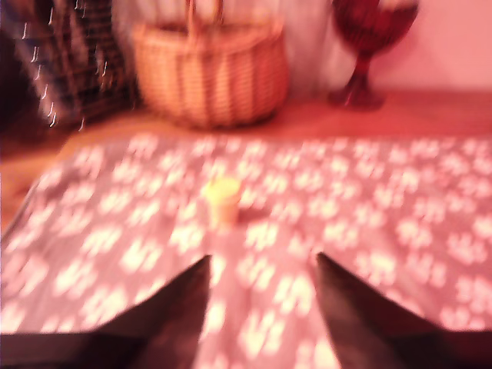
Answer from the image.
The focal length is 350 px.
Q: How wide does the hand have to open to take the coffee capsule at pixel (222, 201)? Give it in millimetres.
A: My estimate is 28 millimetres.
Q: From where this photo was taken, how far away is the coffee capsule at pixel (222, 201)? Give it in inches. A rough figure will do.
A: Close to 12 inches.
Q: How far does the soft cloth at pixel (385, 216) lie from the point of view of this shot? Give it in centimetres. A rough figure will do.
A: About 35 centimetres.
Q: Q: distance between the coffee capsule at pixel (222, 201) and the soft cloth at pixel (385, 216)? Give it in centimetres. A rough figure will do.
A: They're about 17 centimetres apart.
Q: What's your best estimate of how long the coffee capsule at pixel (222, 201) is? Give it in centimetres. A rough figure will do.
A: It's 5 centimetres long.
